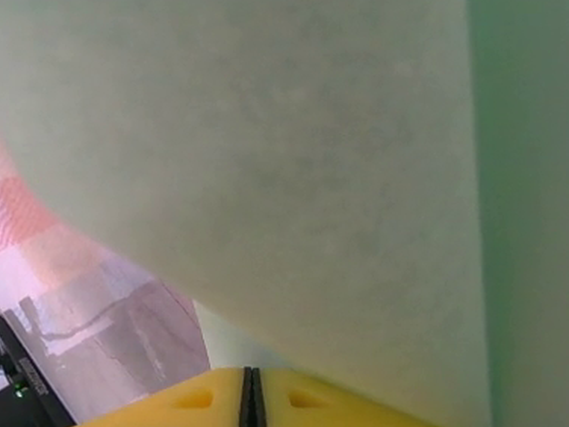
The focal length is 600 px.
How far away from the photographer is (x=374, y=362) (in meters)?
0.081

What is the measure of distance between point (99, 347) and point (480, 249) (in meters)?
0.188

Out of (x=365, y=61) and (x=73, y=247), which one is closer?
(x=365, y=61)

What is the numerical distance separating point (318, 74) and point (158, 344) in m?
0.108

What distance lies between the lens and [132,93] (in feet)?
0.313

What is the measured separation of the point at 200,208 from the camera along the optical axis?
0.094 m

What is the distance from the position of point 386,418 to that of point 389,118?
0.036 m

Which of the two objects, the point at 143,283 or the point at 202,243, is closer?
the point at 202,243

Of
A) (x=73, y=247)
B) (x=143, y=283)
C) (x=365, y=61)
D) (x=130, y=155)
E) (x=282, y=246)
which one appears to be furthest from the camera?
(x=73, y=247)

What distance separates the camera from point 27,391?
1.411 feet

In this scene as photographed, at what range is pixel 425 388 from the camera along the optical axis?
77 mm

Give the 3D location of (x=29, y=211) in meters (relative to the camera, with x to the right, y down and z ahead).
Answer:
(-0.094, -0.001, 0.214)

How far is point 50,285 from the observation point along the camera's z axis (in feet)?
0.807

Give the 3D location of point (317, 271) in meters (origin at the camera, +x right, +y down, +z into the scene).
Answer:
(0.004, 0.008, 0.079)

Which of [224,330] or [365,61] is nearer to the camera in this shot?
[365,61]

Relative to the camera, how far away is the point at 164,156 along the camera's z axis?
9.6 cm

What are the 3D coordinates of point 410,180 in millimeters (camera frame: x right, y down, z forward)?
(13, -4, 65)

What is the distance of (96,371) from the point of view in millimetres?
247

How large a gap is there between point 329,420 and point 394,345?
0.012 metres

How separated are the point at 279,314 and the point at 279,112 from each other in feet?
0.105

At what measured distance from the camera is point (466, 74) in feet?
0.180

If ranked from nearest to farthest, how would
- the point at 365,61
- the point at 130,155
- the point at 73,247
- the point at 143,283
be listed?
the point at 365,61 < the point at 130,155 < the point at 143,283 < the point at 73,247
